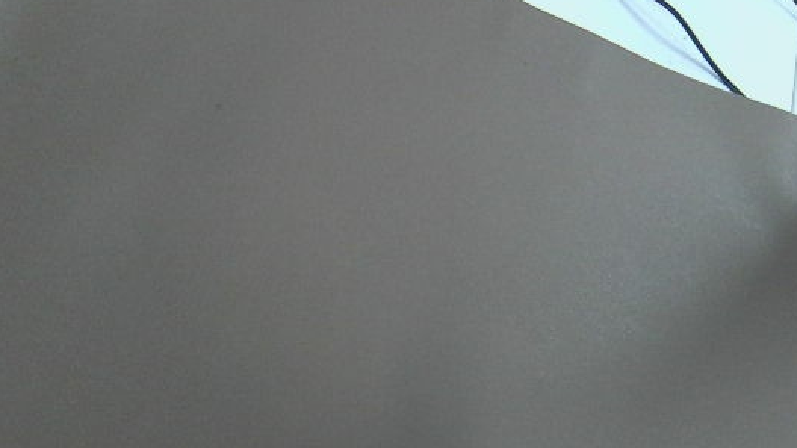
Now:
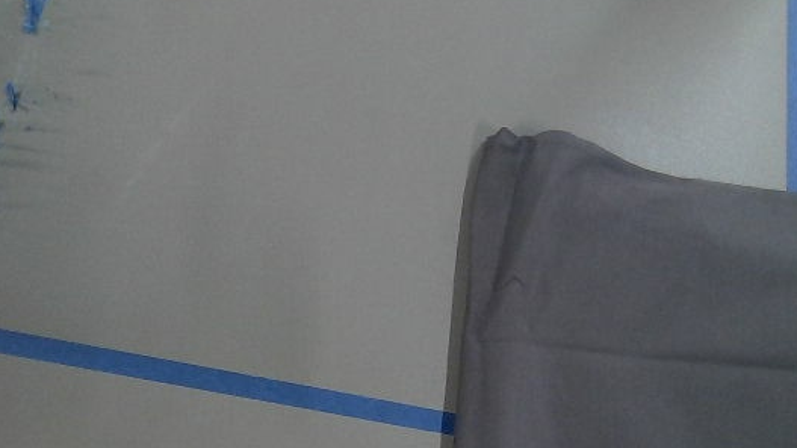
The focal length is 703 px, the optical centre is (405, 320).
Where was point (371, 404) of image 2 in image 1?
out of view
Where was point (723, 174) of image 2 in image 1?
out of view
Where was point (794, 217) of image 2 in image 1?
out of view
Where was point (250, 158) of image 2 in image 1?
out of view
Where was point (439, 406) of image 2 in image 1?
out of view
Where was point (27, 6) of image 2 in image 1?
out of view
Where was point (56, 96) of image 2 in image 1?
out of view
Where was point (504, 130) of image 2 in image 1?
out of view
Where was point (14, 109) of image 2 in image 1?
out of view
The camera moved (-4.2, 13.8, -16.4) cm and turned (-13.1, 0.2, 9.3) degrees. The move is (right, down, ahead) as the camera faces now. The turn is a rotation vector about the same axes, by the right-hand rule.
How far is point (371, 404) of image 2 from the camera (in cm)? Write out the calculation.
Same point in image 1: out of view, so can't triangulate
Depth ~ 31.5 cm
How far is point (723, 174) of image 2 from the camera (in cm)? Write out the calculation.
Same point in image 1: out of view, so can't triangulate
Depth ~ 37.7 cm
